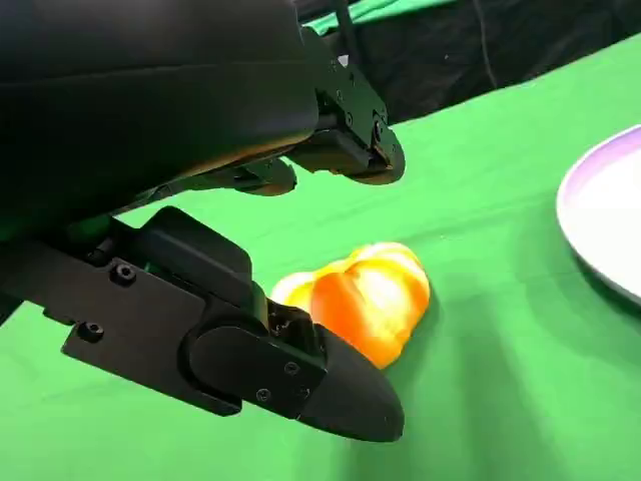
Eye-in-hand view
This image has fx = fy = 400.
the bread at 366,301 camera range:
0.212 m.
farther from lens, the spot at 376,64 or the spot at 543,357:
The spot at 376,64.
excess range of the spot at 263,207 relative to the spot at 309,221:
0.073 m.
